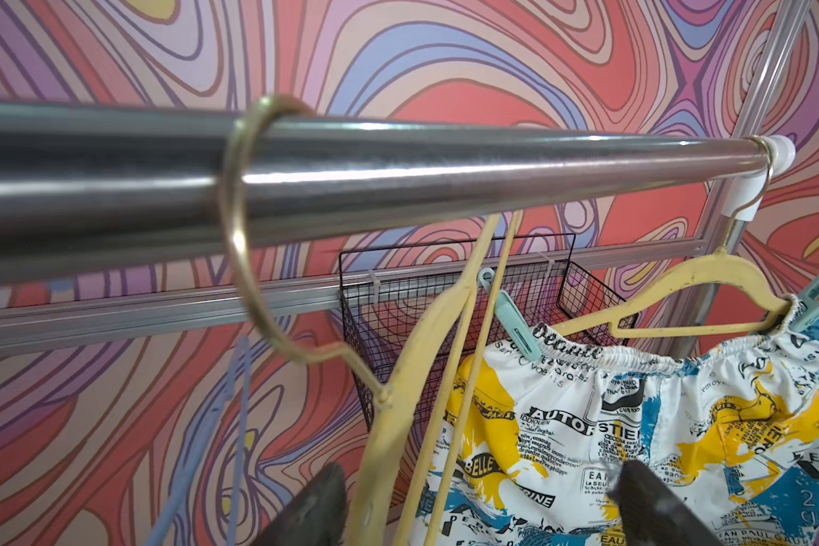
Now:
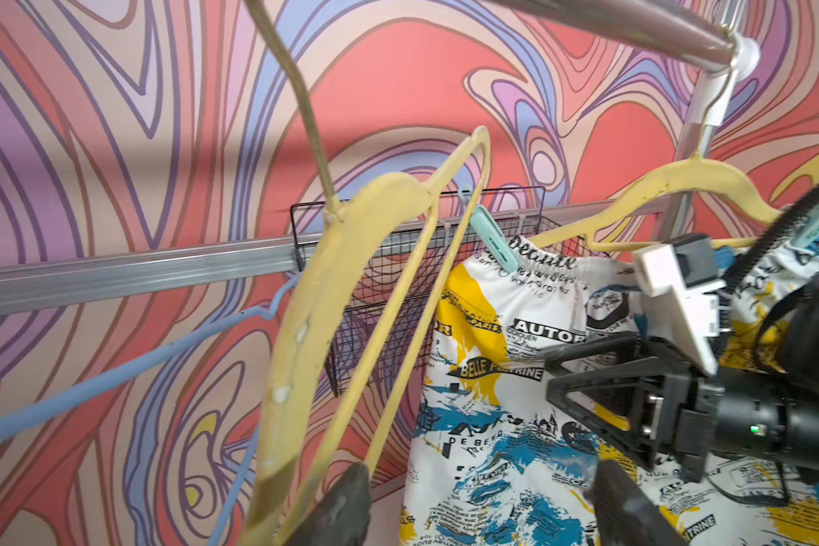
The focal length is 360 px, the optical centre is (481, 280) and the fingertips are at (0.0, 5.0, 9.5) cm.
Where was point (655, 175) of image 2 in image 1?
[682, 269]
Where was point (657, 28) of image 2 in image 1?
[683, 172]
